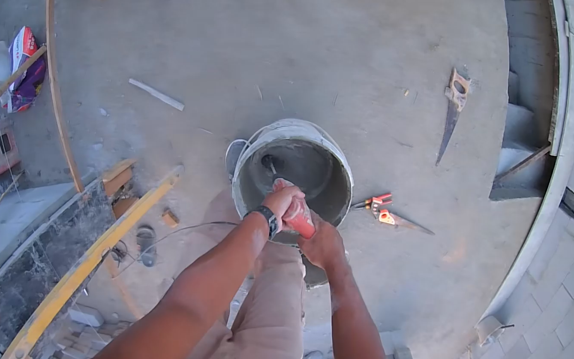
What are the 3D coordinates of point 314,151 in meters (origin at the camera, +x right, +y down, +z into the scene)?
(0.090, -0.093, 0.865)

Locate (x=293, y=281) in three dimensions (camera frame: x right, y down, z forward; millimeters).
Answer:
(19, 275, 679)

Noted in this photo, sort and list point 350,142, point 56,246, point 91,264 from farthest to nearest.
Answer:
point 350,142 → point 91,264 → point 56,246

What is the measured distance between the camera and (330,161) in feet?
2.857

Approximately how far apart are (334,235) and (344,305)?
15.1 cm

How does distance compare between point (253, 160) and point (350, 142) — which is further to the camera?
point (350, 142)

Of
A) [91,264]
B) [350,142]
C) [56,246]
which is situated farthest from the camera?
[350,142]

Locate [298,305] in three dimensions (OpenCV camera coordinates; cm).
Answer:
(3.4, 32.4, 62.9)

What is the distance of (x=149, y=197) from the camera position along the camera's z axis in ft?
2.653

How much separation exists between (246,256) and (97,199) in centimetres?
60.7

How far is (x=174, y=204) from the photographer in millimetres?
1092

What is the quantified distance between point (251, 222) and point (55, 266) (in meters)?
0.551

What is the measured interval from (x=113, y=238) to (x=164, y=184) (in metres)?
0.292

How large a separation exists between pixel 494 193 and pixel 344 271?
1.162 meters

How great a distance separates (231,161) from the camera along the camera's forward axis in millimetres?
975

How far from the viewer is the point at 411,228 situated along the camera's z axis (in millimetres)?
1163

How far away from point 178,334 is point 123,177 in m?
0.838

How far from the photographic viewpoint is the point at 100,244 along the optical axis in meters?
0.562

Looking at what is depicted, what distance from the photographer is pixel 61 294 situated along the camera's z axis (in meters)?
0.426

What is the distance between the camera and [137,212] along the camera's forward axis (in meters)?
0.754

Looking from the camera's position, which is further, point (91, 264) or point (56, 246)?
point (91, 264)

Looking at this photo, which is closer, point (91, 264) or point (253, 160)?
point (91, 264)

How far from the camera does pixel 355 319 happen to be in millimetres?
399
